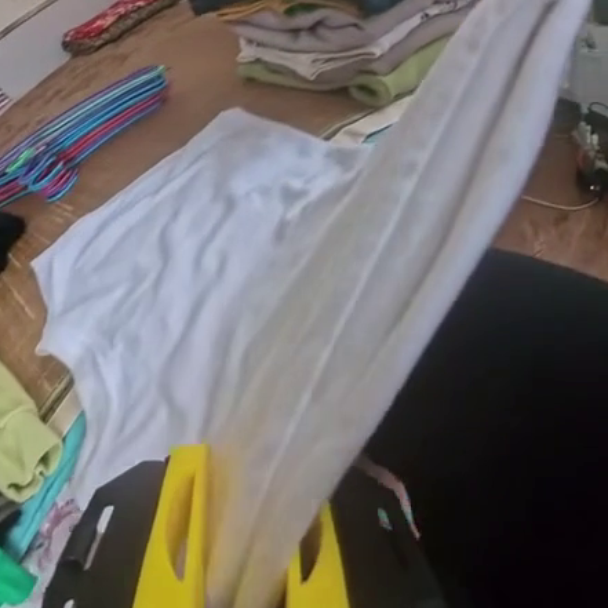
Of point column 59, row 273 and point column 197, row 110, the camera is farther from point column 197, row 110.
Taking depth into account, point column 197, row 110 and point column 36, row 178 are 0.303 m apart.
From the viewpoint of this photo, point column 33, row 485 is 0.276 m away.
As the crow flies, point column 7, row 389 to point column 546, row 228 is 1.334 m.
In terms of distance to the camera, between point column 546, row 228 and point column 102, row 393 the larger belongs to point column 546, row 228.
